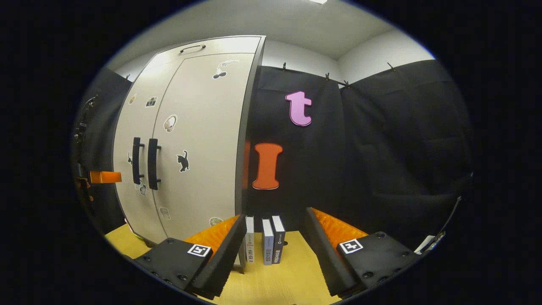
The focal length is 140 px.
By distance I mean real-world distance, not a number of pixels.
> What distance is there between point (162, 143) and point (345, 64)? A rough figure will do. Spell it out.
sixty-five inches
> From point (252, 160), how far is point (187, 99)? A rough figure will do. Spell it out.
twenty-three inches
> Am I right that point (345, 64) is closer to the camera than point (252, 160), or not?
no
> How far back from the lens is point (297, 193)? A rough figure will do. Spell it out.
thirty-four inches
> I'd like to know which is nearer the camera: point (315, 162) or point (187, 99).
point (187, 99)
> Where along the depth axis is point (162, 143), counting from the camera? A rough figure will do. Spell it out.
eleven inches
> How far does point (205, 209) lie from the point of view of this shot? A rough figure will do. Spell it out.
twelve inches
